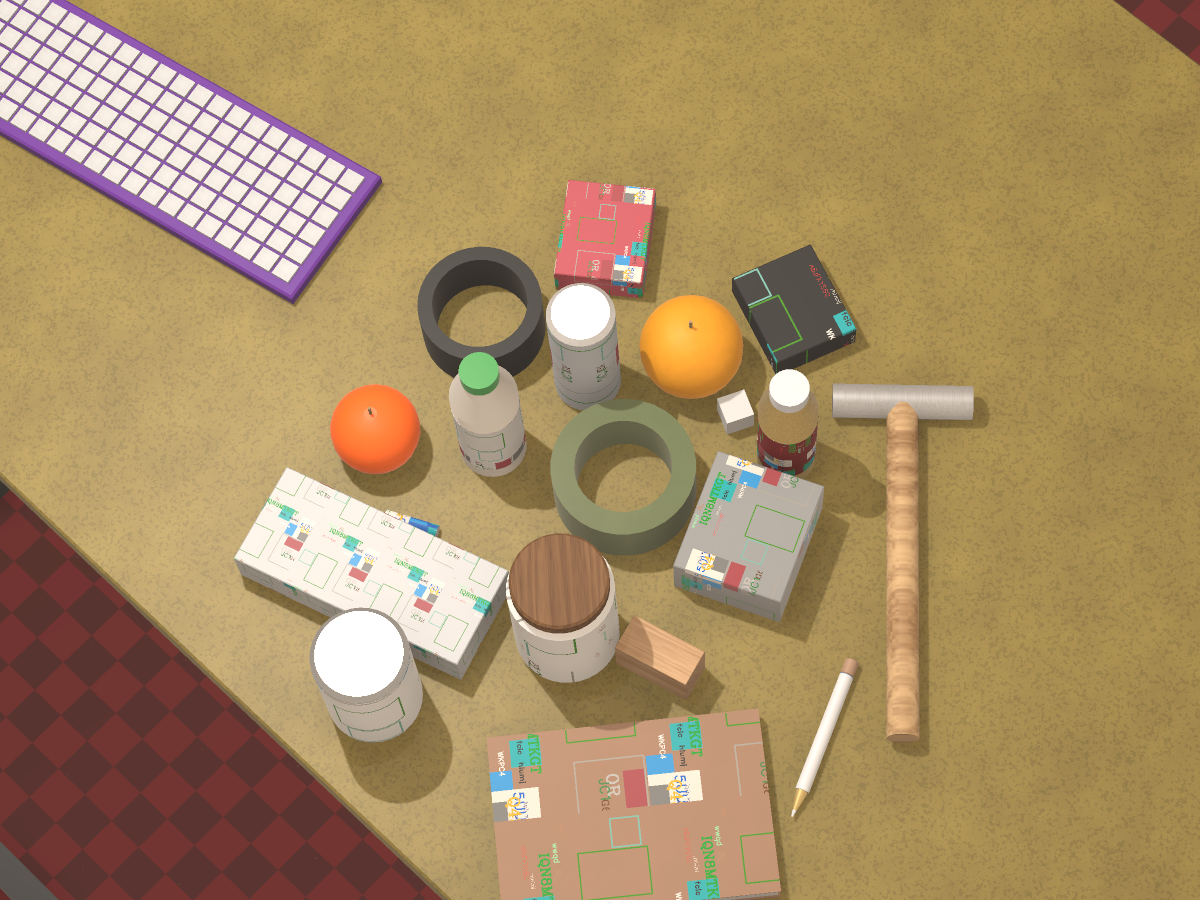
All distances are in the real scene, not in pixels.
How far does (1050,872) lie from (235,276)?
80.9 centimetres

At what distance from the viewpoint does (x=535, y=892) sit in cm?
217.0

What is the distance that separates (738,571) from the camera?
2.225 meters

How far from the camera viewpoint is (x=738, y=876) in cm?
216.8

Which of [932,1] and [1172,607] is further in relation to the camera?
[932,1]

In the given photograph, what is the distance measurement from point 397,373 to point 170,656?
1014mm

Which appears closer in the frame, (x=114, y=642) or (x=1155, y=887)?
(x=1155, y=887)

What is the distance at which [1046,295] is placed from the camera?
2.353 m

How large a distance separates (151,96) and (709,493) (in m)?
0.593

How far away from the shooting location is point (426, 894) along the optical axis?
3155 mm

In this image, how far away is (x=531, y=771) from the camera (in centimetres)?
220.4

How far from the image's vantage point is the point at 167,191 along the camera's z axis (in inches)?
94.66

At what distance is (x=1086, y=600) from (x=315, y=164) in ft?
2.359

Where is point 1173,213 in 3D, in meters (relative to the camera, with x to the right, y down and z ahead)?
(0.466, -0.192, 2.376)

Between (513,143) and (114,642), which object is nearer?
(513,143)

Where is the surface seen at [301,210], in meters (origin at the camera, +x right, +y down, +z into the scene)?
(-0.244, -0.196, 2.389)

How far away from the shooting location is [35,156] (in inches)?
95.96
